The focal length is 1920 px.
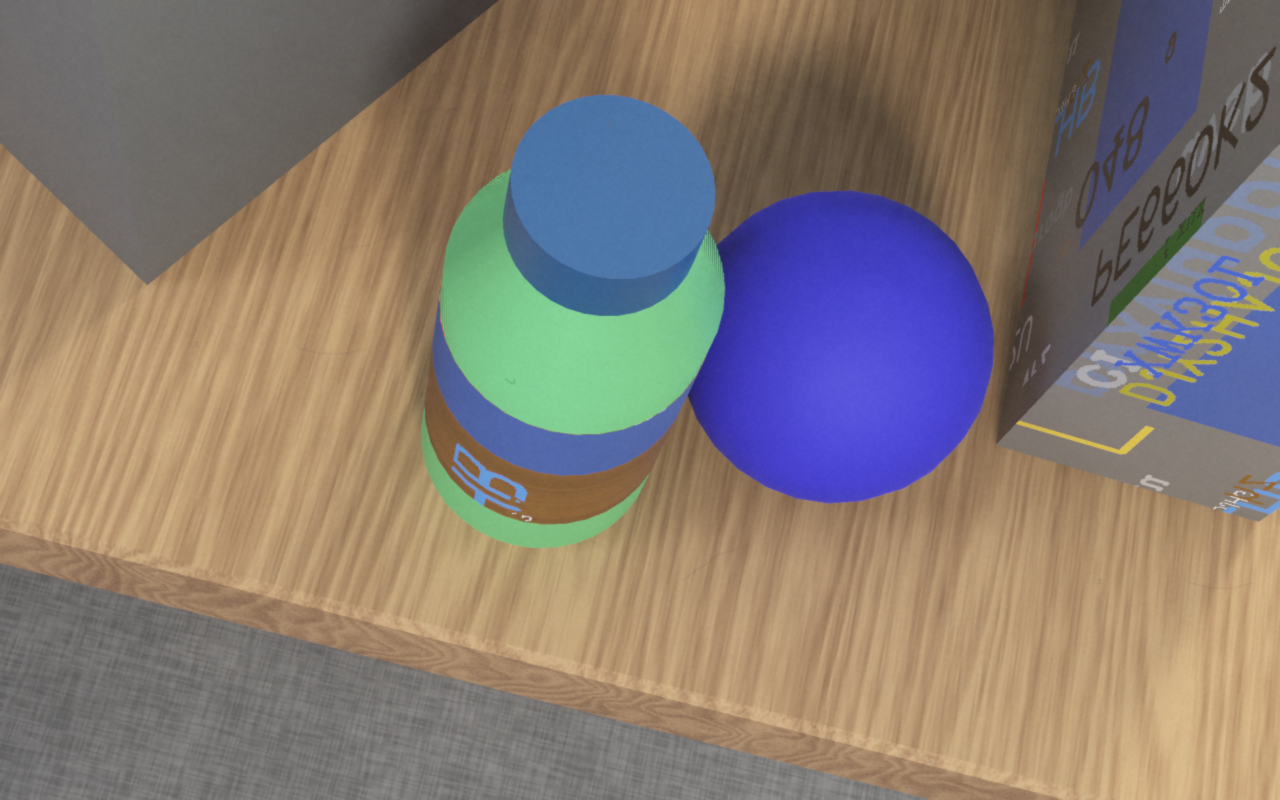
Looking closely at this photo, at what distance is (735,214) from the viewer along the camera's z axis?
0.400 metres

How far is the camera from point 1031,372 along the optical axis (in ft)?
1.236

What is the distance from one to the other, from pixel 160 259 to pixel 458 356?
9.1 centimetres

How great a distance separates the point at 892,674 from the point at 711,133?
12.0 cm

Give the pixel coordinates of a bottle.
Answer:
[571, 322]

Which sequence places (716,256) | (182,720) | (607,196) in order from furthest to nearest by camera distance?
(182,720) → (716,256) → (607,196)

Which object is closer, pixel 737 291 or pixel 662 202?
pixel 662 202

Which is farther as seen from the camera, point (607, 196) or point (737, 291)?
point (737, 291)

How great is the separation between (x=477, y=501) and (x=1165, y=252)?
0.129m

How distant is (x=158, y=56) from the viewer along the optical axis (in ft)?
1.019

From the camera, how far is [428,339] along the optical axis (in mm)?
379

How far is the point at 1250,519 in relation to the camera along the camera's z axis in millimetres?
391

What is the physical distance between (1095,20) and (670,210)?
0.169m

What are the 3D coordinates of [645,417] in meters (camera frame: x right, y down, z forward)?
(0.001, 0.003, 0.310)

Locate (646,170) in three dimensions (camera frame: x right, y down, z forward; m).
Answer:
(0.001, -0.033, 0.280)

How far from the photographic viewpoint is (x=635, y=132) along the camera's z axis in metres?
0.282

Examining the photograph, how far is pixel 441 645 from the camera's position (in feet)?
1.188

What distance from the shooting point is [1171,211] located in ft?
1.035
